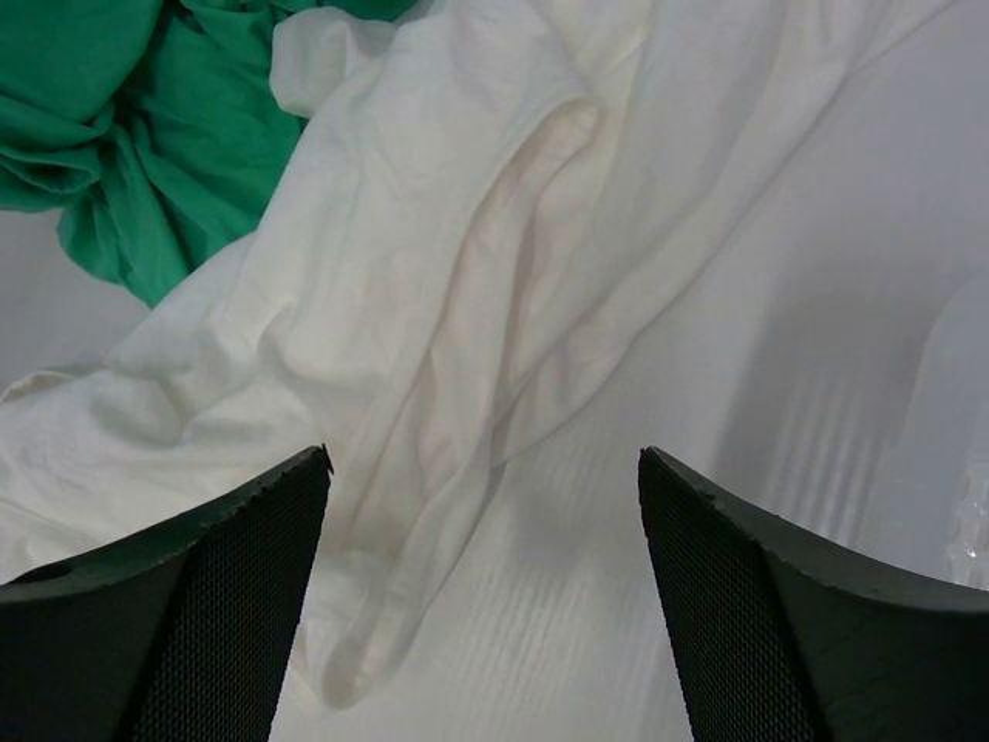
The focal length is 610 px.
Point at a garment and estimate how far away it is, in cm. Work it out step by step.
Location: (430, 297)
Opposite edges: (298, 146), (594, 391)
Size in pixels = √((594 − 298)² + (391 − 146)²) = 384 px
True size ≈ 17.1 cm
Depth = focal length × true size ÷ size in pixels = 610 × 17.1 ÷ 384 = 27.2 cm
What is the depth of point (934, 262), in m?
0.24
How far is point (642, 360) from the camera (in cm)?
26.3
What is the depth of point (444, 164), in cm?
24.3
